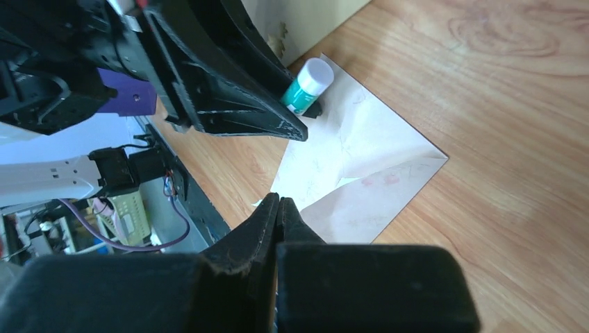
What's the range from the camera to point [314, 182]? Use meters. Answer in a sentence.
The distance between the lens and point [314, 182] is 0.265 m.
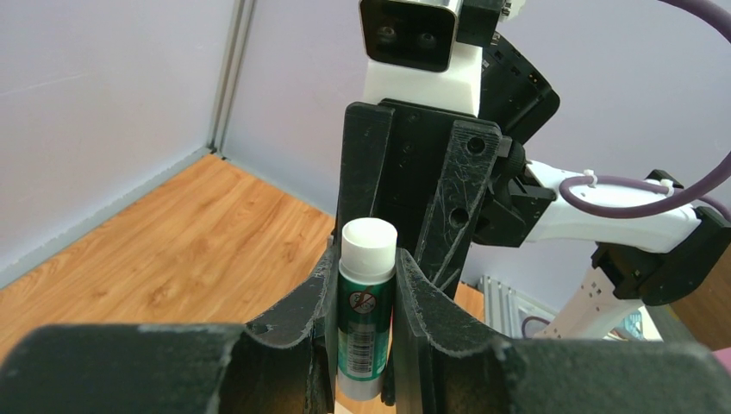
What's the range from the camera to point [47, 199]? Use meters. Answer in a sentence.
The distance between the lens and point [47, 199] is 0.506 m.
